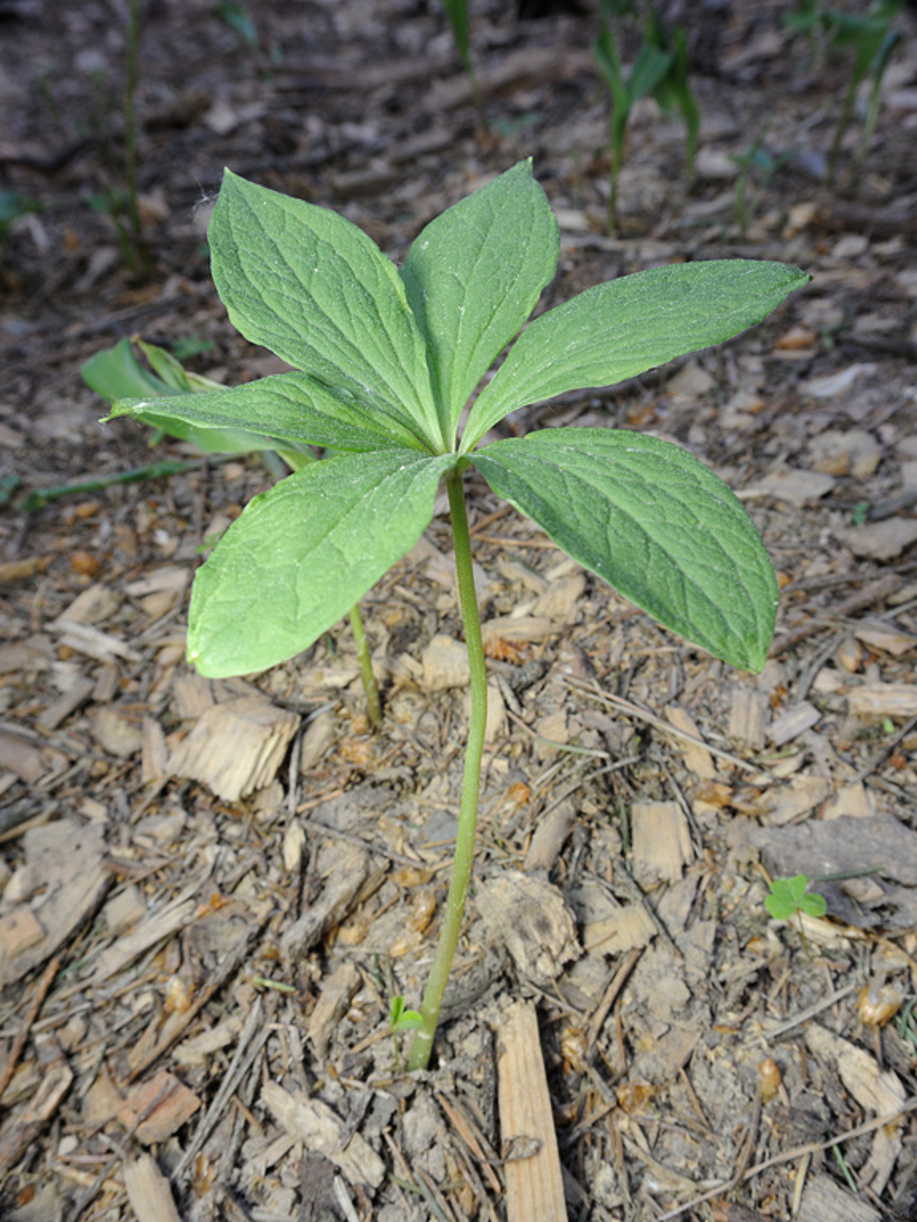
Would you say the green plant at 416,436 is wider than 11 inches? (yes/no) no
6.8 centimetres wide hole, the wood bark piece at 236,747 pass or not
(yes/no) yes
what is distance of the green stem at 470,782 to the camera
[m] 0.267 metres
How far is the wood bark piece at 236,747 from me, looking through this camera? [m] 0.391 metres
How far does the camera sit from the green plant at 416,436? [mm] 265 millimetres
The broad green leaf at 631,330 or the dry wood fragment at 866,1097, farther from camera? the dry wood fragment
